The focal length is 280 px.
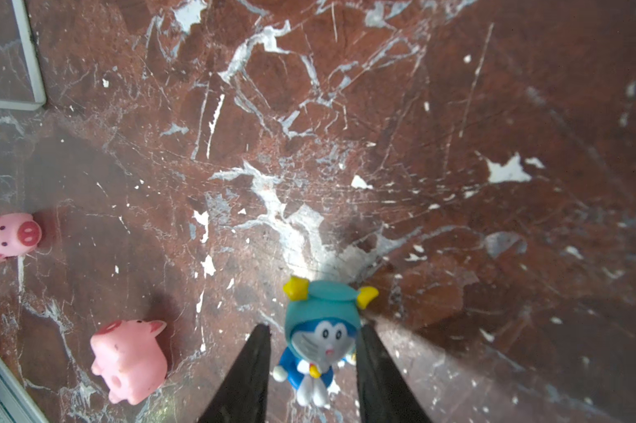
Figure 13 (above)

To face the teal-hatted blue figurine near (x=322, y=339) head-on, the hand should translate 0.5cm to the right and 0.1cm down.
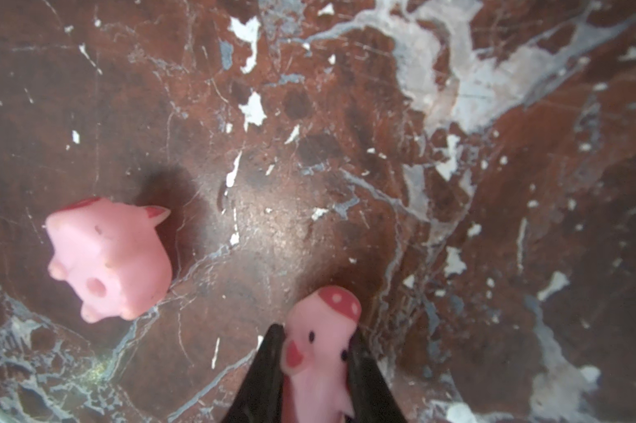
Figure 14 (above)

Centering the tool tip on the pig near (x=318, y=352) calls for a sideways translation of 0.3cm to the right.
